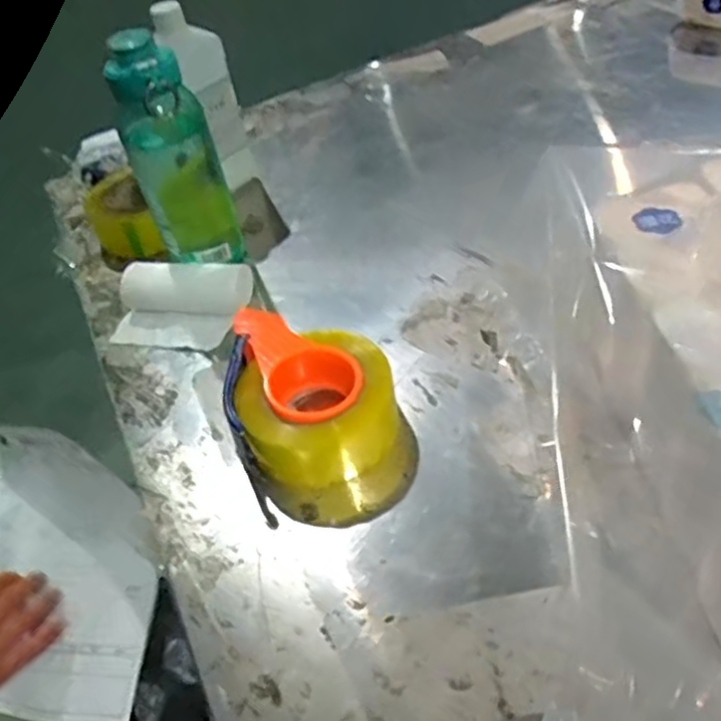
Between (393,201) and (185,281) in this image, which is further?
(393,201)

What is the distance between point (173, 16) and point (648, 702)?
76.7 cm

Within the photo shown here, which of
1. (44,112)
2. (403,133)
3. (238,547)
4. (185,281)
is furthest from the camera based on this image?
(44,112)

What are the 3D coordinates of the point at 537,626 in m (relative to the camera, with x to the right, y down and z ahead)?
(0.113, 0.171, 0.443)

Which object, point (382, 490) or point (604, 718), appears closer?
point (604, 718)

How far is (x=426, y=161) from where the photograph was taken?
887mm

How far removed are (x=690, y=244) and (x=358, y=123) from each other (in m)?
0.586

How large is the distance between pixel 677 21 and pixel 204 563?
1064mm

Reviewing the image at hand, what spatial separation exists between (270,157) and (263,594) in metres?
0.625

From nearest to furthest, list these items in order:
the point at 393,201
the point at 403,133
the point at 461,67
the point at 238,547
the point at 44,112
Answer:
the point at 238,547 → the point at 393,201 → the point at 403,133 → the point at 461,67 → the point at 44,112

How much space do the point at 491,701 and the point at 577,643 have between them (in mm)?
64

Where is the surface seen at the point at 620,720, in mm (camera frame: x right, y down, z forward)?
(149, 206, 396)

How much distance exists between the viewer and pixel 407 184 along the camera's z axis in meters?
0.857

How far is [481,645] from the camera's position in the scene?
1.452ft

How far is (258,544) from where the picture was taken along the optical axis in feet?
1.700

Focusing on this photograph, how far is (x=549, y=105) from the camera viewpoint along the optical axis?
95.2 centimetres

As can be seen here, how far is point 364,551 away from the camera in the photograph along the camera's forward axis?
500 mm

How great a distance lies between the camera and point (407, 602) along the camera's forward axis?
0.472 metres

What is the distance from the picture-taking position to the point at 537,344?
0.552 metres

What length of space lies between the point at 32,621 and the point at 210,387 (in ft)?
0.946

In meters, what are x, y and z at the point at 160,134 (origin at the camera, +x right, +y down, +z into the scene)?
(-0.195, -0.221, 0.676)

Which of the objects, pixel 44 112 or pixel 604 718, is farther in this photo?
pixel 44 112

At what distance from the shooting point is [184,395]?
0.642m
